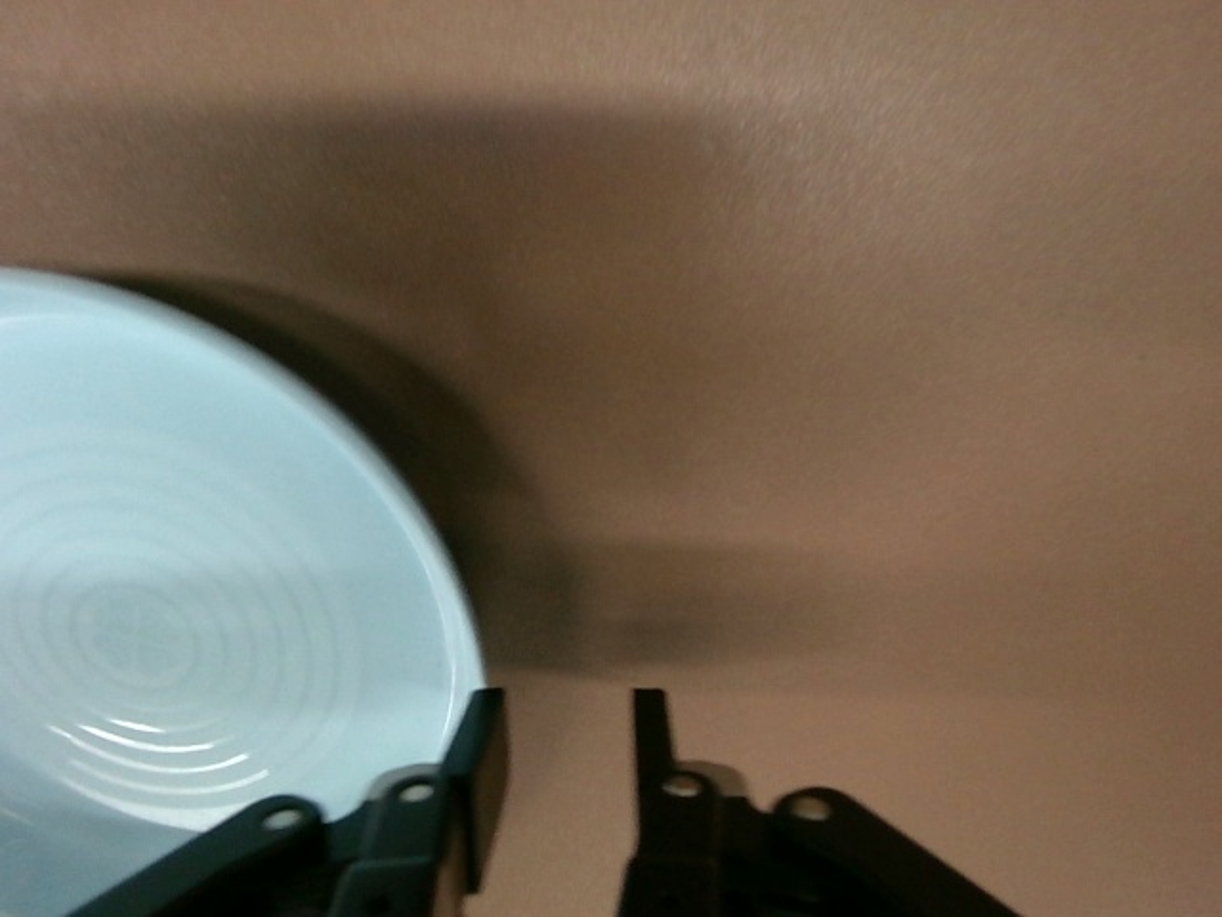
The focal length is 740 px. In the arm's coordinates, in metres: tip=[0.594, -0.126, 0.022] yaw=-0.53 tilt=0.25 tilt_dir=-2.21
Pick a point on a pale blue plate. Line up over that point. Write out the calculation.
Pale blue plate: pixel (174, 595)
Going straight down, the gripper lands at: (575, 657)
Gap right in the image: about -0.085 m
Gap up in the image: about 0.030 m
Image right, in the arm's axes = (cos(yaw), sin(yaw)) = (cos(-0.53), sin(-0.53)) = (0.863, -0.506)
Image up, in the arm's axes = (-sin(yaw), cos(yaw)) = (0.506, 0.863)
Move = gap right * image right + gap up * image up = -0.085 * (0.863, -0.506) + 0.030 * (0.506, 0.863) = (-0.058, 0.069) m
New position = tip + move = (0.594, -0.126) + (-0.058, 0.069) = (0.536, -0.057) m
Length of the move = sqrt((-0.058)^2 + 0.069^2) = 0.090 m
Lined up before moving (within 0.02 m)? 0.090 >= 0.02, so no
